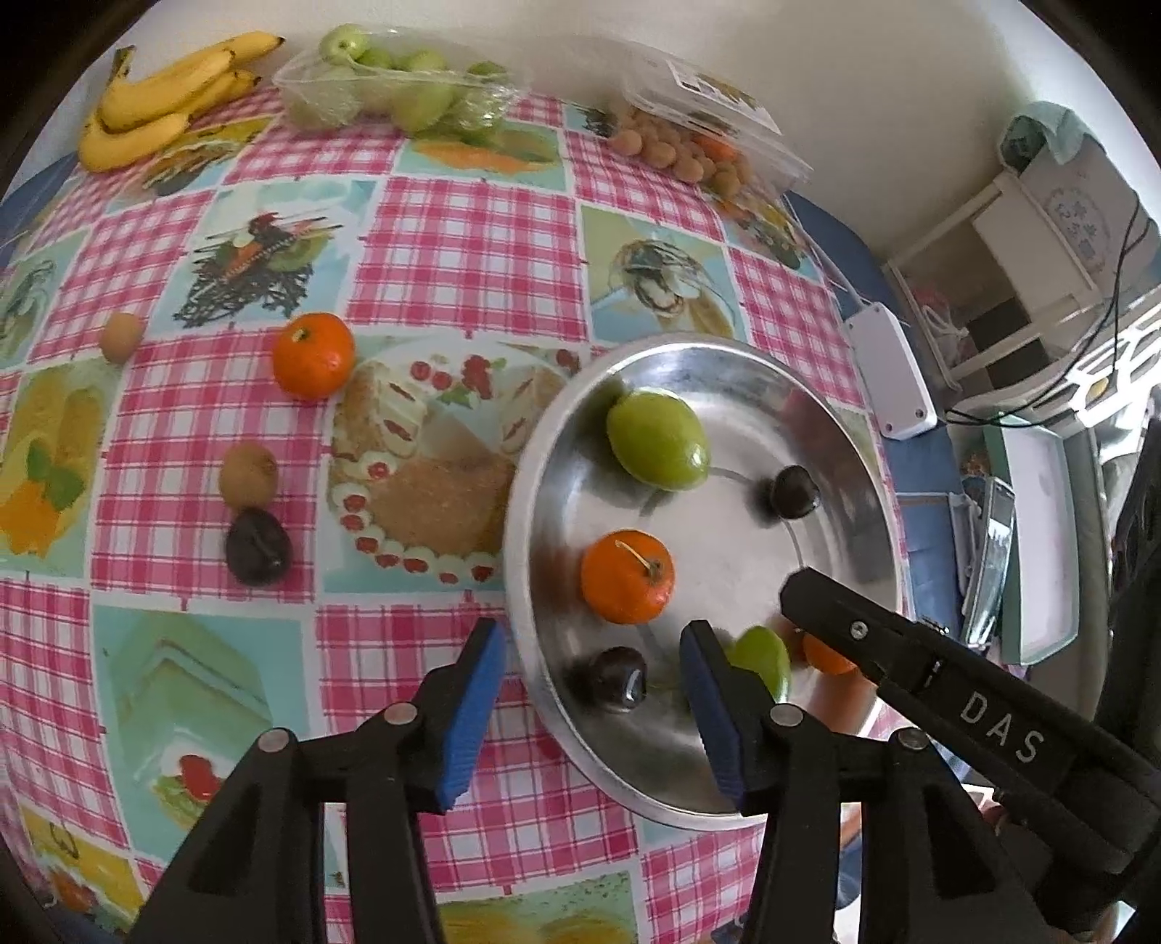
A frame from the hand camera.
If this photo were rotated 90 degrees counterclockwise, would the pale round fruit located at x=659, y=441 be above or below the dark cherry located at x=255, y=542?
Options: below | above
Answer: above
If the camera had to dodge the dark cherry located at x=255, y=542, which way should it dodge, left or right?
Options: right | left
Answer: right
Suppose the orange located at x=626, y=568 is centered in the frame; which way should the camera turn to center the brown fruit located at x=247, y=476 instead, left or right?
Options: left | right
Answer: left
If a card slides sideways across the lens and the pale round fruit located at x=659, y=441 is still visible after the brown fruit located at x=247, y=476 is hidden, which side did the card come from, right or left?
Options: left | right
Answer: left
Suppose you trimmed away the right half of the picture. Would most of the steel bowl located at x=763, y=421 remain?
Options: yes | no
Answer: no
